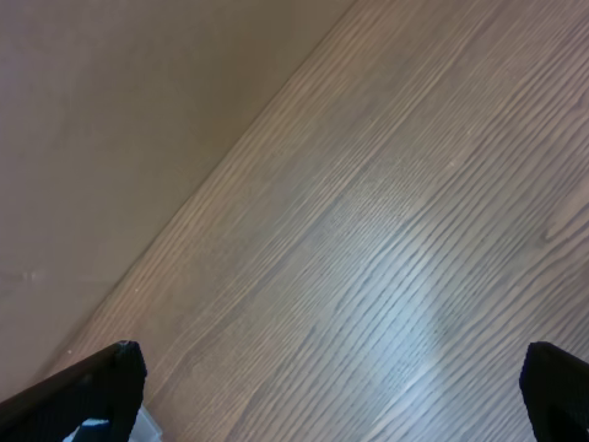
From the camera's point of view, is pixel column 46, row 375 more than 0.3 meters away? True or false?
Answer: True.
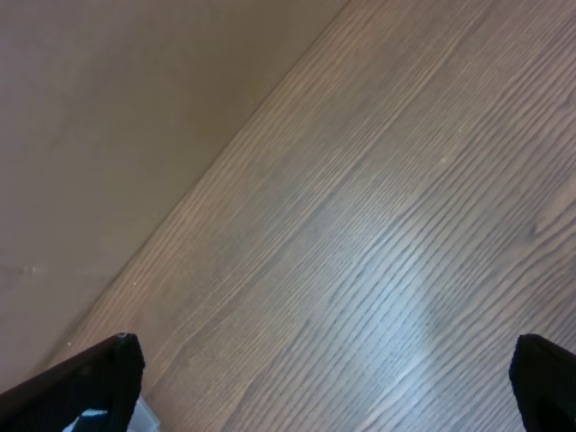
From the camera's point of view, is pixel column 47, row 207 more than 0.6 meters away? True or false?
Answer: False.
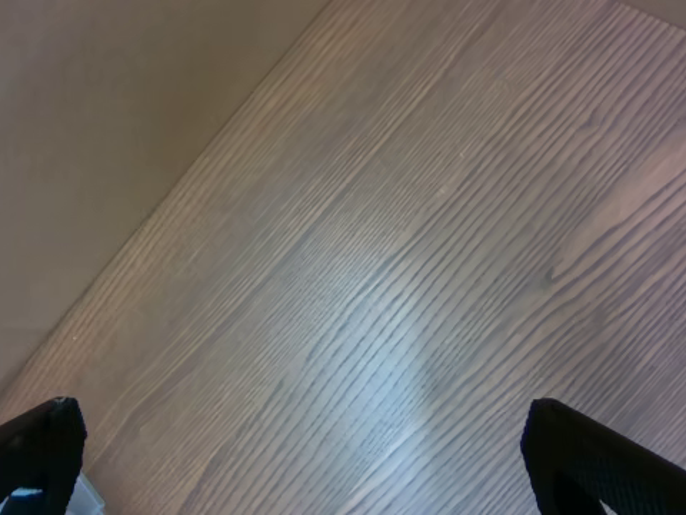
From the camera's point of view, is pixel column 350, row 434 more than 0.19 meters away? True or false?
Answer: True.
